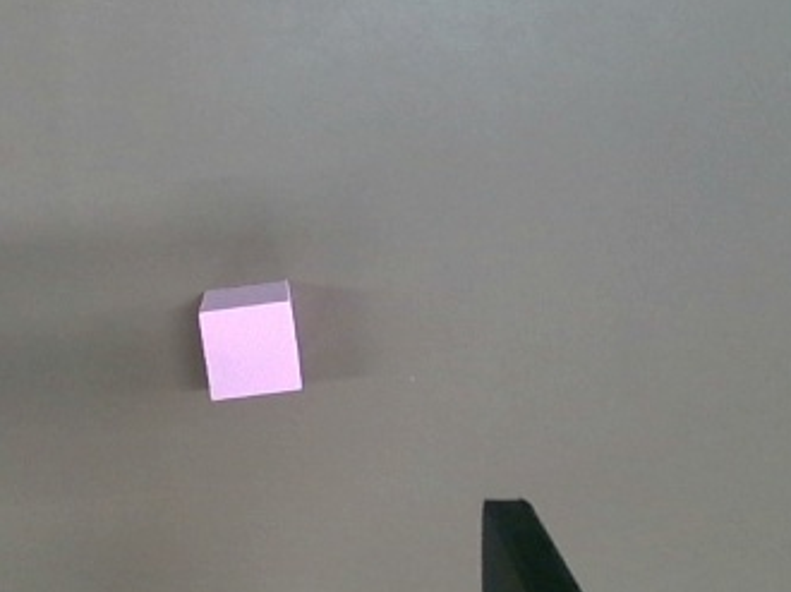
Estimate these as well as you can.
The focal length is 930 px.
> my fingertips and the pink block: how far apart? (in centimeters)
44.3 cm
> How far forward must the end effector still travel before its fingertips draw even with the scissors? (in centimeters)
No scissors in this image
